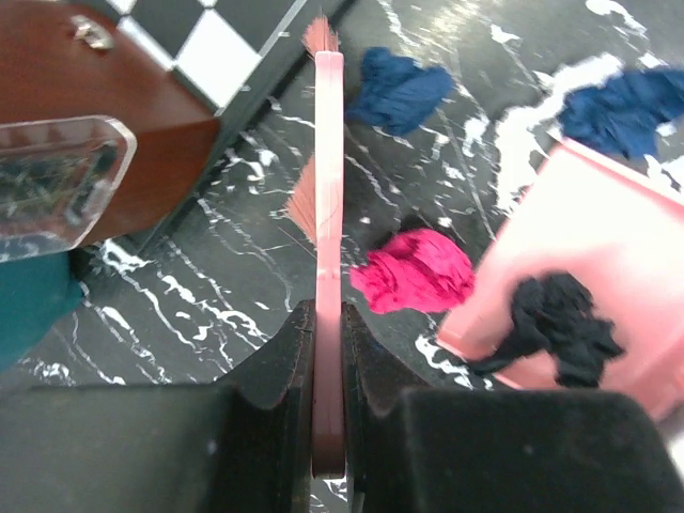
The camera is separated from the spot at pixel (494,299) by 27 centimeters.
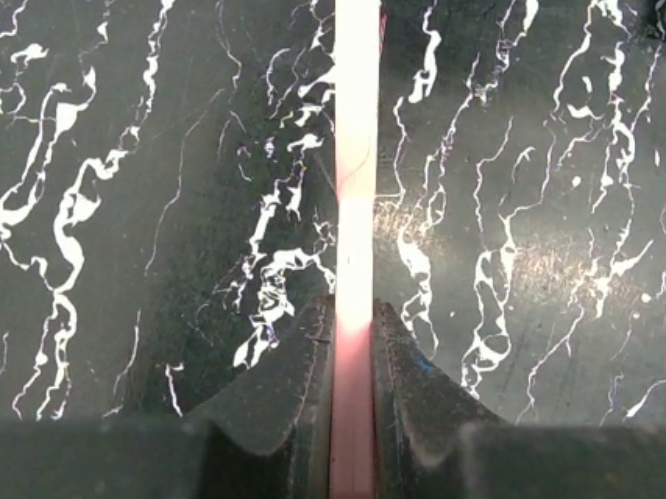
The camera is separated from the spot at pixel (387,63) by 41 centimeters.
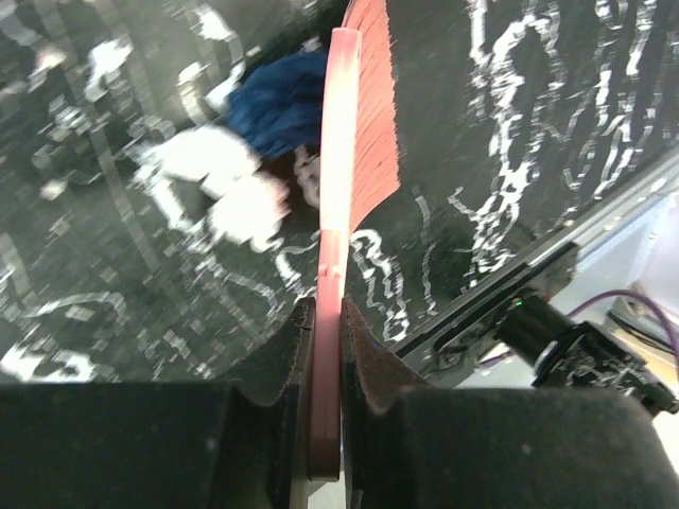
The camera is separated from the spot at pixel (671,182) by 48 centimeters.
